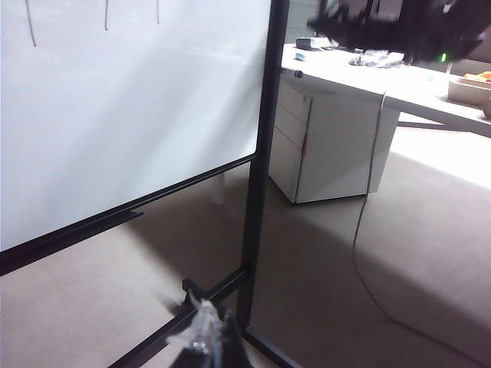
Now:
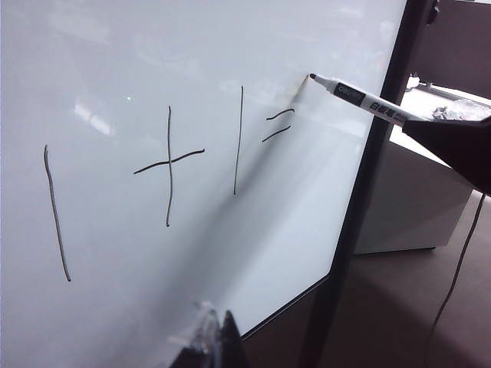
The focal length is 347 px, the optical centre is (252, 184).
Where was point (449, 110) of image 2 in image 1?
[361, 59]
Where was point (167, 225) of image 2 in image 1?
[103, 34]
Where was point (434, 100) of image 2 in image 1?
[349, 55]
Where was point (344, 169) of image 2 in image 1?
[250, 45]
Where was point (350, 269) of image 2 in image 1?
[294, 216]
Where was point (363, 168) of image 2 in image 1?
[267, 50]
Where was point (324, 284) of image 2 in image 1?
[253, 169]
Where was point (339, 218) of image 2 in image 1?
[254, 97]
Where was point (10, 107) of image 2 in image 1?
out of view
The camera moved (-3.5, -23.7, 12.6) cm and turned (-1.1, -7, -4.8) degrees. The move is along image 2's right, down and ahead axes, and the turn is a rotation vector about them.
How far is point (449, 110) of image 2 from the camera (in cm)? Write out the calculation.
In image 1: (361, 59)
Lens distortion: small
With the camera's turn undone = (361, 59) rotated by (1.1, 7, 4.8) degrees = (422, 57)
Parallax in y = 57 - 110 = -53 px
Pixels from centre = 57 - 184 = -127 px
Depth = (focal length · move down - pixels from centre · move ahead) / parallax = (347 · (-23.7) - (-127) · 12.6) / (-53) = (-8223.9 - (-1600.2)) / (-53) = -6623.7 / (-53) = 125.0 cm
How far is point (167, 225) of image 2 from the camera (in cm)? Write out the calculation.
In image 1: (103, 34)
Lens distortion: small
With the camera's turn undone = (103, 34) rotated by (1.1, 7, 4.8) degrees = (163, 23)
Parallax in y = 23 - 225 = -202 px
Pixels from centre = 23 - 184 = -161 px
Depth = (focal length · move down - pixels from centre · move ahead) / parallax = (347 · (-23.7) - (-161) · 12.6) / (-202) = (-8223.9 - (-2028.6)) / (-202) = -6195.3 / (-202) = 30.7 cm
